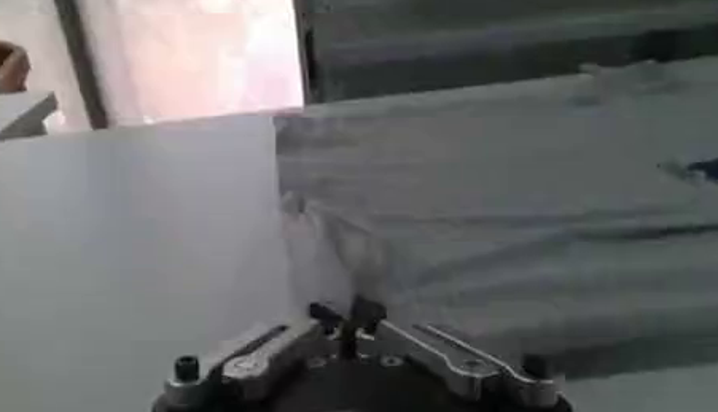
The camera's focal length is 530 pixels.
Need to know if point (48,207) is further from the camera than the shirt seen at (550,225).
yes
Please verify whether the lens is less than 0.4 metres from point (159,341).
yes
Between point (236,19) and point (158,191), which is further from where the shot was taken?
Point (236,19), by depth.
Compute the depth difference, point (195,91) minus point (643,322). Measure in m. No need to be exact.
Something like 1.39 metres.
